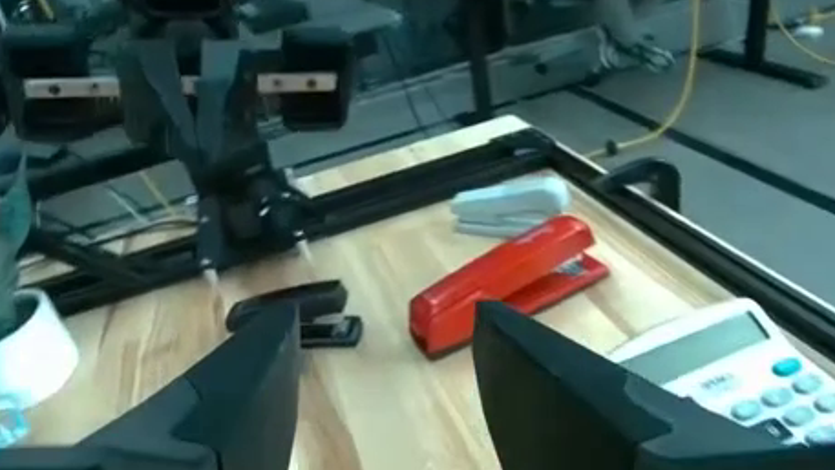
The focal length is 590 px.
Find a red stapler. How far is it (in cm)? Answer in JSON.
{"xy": [536, 267], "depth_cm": 47.8}
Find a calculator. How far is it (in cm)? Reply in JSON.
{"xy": [718, 357], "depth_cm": 36.9}
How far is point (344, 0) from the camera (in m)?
1.159
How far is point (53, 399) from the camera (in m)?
0.532
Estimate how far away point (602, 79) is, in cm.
318.1
